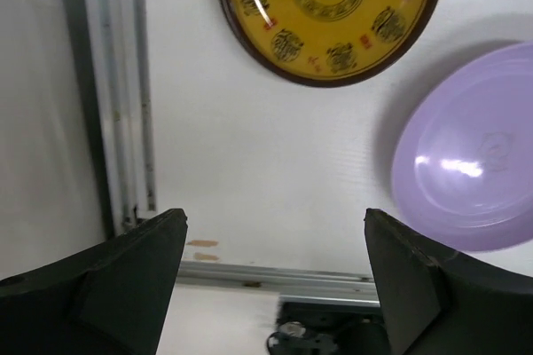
Q: The pale yellow plate at column 324, row 22: still ahead of the fingertips after they advance 0.3 m in the direction they face?
A: nope
Q: How far is the pale yellow plate at column 324, row 22 displaced sideways from the gripper fingers?
A: From here, 0.034 m right.
Q: Distance between end-effector fingertips and the lavender plate at column 480, row 169?
A: 0.253 m in a straight line.
